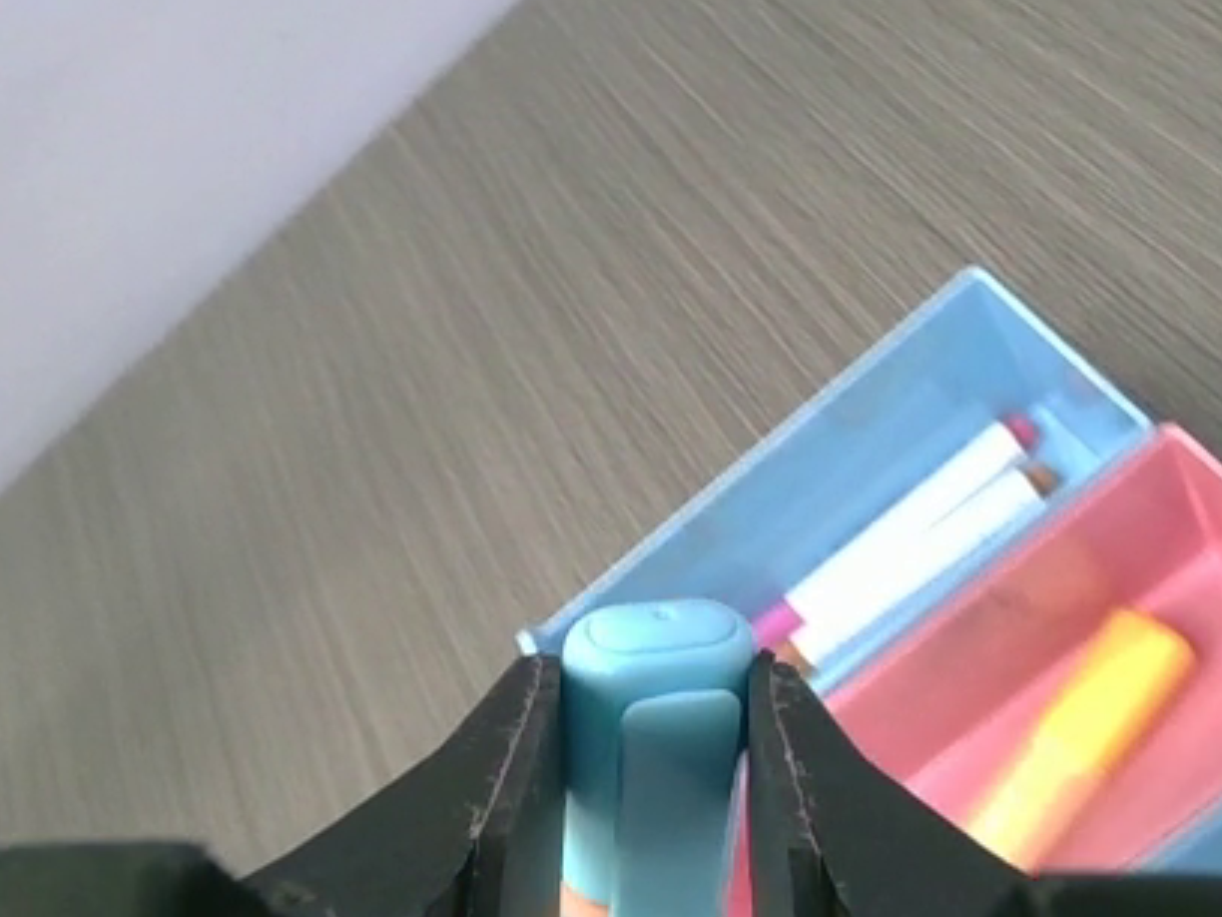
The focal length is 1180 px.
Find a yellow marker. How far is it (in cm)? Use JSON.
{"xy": [1085, 729], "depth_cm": 30.7}
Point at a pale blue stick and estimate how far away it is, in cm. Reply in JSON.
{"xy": [636, 849], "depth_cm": 14.4}
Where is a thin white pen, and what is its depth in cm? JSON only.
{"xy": [915, 522], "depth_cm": 36.2}
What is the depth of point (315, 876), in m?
0.077
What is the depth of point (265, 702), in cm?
49.4
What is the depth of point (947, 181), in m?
0.420
